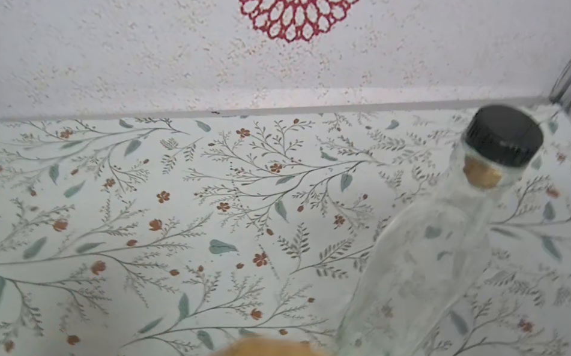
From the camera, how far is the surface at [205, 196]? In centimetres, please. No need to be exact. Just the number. 48
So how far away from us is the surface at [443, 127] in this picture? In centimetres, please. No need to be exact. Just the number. 60
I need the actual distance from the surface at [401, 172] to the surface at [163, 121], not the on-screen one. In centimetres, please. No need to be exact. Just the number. 33
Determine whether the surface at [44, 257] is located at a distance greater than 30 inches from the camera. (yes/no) No
